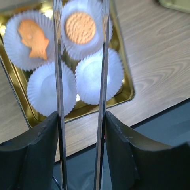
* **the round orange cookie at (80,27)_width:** 4.8 centimeters
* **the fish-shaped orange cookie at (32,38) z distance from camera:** 23.0 centimeters
